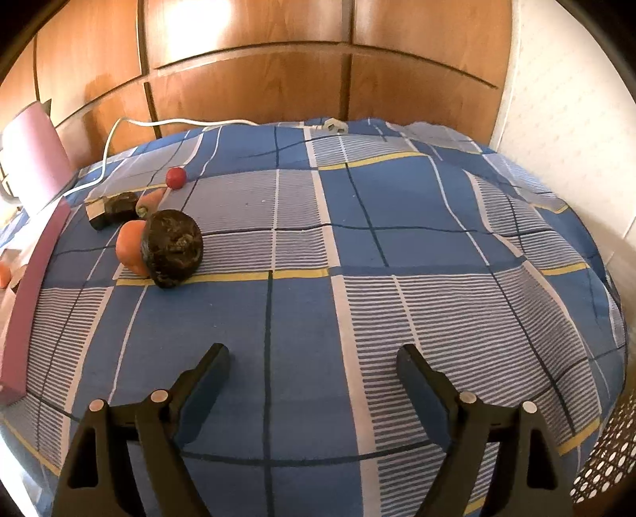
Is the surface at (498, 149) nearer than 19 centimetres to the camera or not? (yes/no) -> no
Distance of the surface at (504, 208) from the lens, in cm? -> I'd estimate 19.4 centimetres.
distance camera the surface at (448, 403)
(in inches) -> Maybe 2.5 inches.
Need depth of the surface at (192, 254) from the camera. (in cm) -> Roughly 13.9 centimetres from the viewpoint.
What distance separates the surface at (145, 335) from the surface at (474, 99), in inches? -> Around 26.9 inches.
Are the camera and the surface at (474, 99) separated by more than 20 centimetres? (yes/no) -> yes
